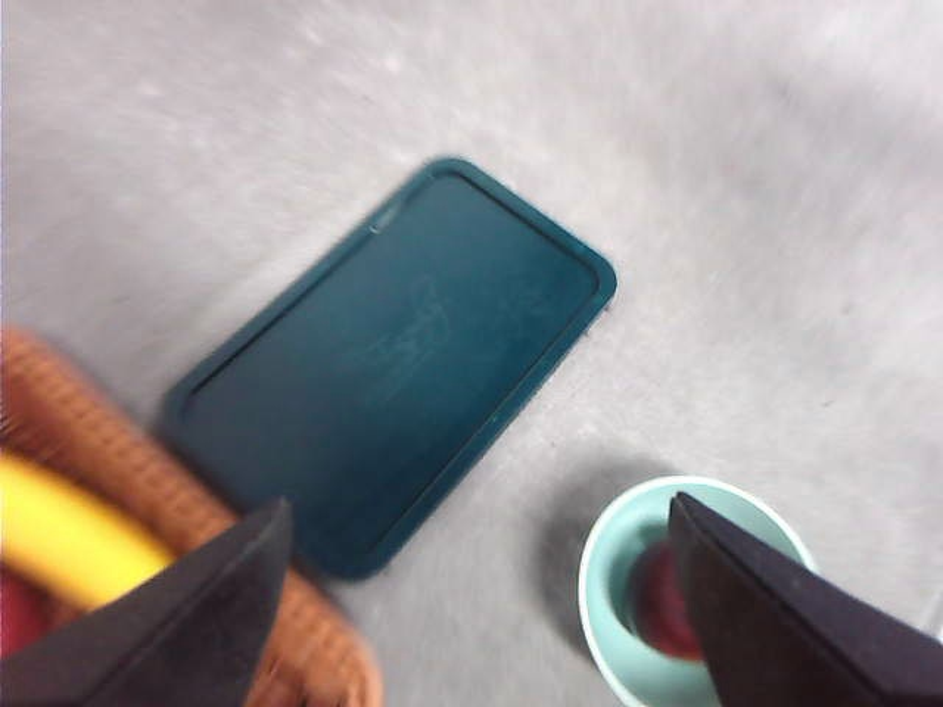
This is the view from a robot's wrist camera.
Relative to the claw's center line in the wrist camera, how far up or down is the bowl near x=619, y=553? Give it in centimetres. -> 16.5 centimetres down.
Is the tray near x=400, y=355 on the left or right of the gripper as seen in the photo? -> For the tray near x=400, y=355, it's left.
Which way should you move, and how far in each direction, so you point directly at the banana near x=67, y=538? Give it in centimetres. -> Translate 19.6 centimetres to the left and 12.0 centimetres down.
